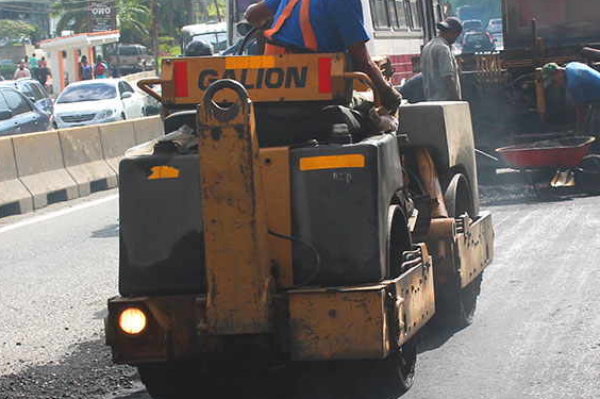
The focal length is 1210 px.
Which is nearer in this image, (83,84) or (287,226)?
(287,226)

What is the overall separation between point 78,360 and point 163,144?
6.52 ft

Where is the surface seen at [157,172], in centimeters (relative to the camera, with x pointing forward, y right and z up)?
(568, -66, 12)

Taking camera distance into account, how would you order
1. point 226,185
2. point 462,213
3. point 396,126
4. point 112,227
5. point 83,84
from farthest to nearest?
point 83,84 → point 112,227 → point 462,213 → point 396,126 → point 226,185

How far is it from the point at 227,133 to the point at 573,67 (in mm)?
9385

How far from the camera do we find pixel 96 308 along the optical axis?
8.98m

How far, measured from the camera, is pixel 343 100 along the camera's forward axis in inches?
233

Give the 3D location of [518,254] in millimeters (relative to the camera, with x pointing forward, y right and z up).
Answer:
(9766, 1783, -451)

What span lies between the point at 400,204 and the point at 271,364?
42.0 inches

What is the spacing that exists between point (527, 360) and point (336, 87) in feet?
6.13

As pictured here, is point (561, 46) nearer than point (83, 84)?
Yes

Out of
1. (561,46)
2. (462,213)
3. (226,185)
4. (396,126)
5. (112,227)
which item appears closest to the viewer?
(226,185)

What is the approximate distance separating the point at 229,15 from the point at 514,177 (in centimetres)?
541

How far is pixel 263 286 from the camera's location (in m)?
5.44

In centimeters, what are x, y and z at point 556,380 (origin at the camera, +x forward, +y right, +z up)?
(601, 129, -91)

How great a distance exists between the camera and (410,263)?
6.13m

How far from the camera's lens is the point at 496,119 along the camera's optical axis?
15.8 meters

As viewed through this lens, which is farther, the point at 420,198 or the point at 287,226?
the point at 420,198

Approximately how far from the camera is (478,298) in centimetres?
817

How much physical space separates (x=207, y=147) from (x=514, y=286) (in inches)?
149

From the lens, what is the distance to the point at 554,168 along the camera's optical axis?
13412 millimetres

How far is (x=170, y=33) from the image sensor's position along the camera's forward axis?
80364 mm

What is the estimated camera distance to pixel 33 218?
15.2 metres
